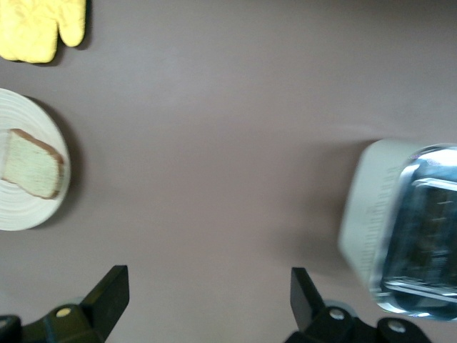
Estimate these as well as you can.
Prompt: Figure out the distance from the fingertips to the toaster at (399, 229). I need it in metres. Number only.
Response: 0.323

